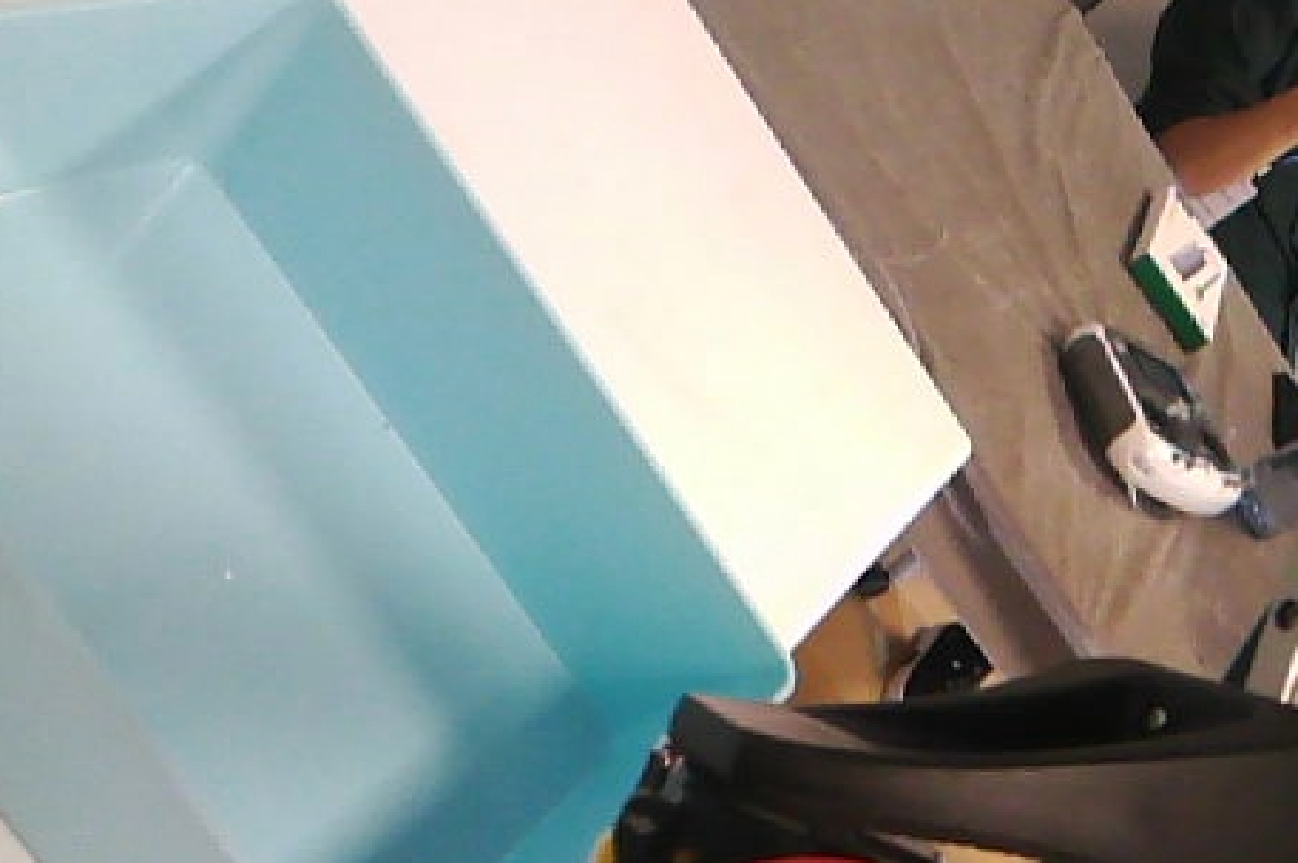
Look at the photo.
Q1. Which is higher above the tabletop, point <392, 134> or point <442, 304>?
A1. Point <392, 134>.

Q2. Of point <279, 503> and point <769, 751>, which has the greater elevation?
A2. Point <769, 751>.

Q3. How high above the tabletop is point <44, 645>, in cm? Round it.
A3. Around 9 centimeters.

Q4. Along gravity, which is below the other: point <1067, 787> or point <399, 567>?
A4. Point <399, 567>.

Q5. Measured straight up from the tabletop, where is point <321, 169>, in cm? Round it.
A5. Around 5 centimeters.

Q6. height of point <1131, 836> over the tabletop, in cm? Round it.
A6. Around 38 centimeters.

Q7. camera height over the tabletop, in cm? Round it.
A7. Around 46 centimeters.

